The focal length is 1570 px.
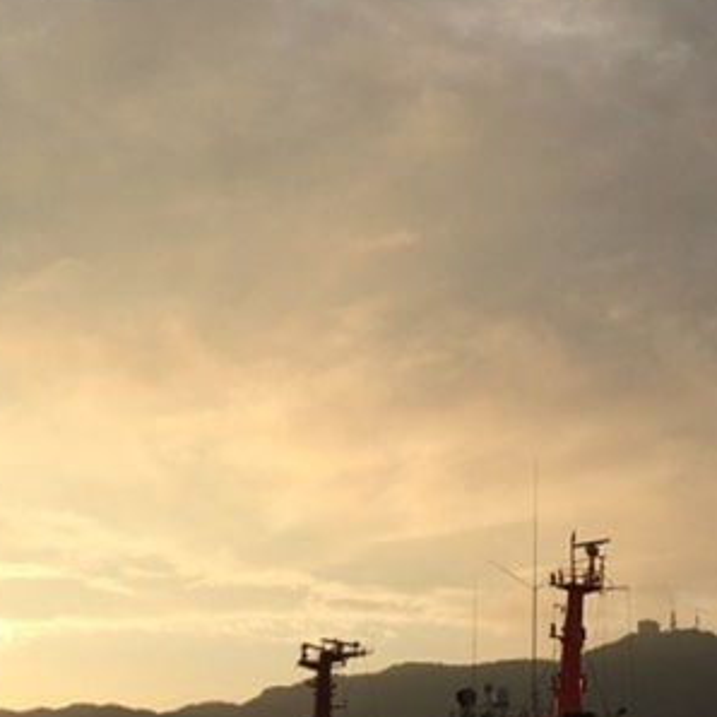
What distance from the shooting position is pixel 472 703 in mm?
44820

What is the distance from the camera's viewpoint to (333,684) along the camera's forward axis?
57419 mm

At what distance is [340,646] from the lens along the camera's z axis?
5702 centimetres

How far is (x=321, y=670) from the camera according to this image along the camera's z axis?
56600mm

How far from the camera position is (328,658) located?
56675mm

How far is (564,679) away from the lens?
153 ft
